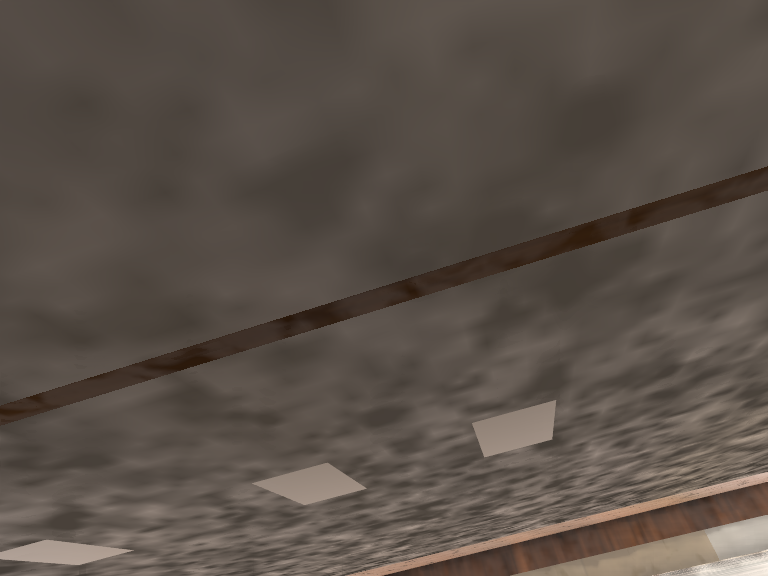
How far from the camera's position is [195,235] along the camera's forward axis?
157 mm

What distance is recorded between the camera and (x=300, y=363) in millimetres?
240

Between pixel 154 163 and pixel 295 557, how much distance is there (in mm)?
727

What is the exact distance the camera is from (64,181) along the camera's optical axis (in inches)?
5.20

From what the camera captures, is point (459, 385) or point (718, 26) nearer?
point (718, 26)

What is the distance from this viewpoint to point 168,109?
0.12m

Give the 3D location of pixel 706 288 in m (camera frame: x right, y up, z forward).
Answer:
(0.171, 0.000, 0.256)

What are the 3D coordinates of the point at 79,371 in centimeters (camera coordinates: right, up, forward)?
(-13.1, -3.6, 20.9)

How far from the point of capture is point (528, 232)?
0.19 meters

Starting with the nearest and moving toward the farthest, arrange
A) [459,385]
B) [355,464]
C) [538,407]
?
[459,385]
[538,407]
[355,464]

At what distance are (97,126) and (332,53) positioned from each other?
0.202ft

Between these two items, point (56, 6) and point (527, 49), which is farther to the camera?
point (527, 49)

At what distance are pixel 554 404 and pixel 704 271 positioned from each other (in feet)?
0.52

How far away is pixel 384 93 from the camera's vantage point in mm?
129

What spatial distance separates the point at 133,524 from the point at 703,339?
466 mm

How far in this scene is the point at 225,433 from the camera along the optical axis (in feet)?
0.96

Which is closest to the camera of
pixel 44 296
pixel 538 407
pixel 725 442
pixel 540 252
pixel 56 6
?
pixel 56 6

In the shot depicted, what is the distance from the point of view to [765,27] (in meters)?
0.13

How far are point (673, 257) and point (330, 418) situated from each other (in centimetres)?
20.9

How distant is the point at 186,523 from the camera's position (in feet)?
1.46

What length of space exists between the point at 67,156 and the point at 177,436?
7.95 inches

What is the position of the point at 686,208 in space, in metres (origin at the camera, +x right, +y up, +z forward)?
(0.122, 0.032, 0.195)

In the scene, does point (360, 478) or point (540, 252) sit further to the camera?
point (360, 478)
